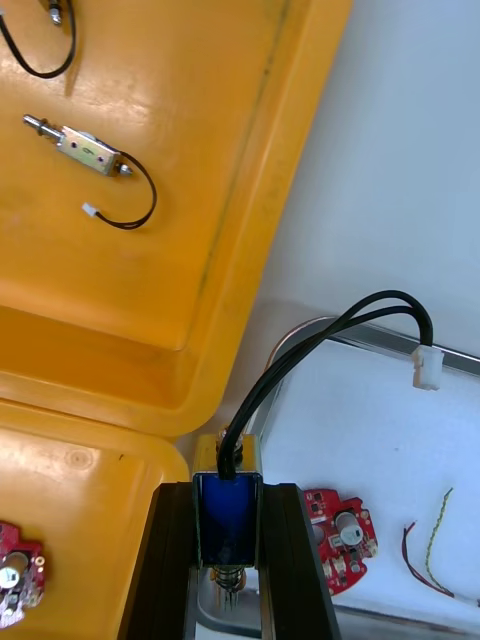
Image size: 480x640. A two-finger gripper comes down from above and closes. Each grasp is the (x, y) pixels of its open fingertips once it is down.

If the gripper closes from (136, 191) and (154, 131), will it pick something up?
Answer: No

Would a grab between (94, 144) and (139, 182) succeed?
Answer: No

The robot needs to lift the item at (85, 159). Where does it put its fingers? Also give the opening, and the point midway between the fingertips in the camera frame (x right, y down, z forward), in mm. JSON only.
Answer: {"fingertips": [[82, 184], [106, 120]], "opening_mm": 37, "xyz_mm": [-75, -87, 216]}

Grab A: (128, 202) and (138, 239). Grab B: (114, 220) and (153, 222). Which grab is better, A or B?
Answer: A

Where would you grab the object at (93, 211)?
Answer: [[120, 192], [137, 247]]

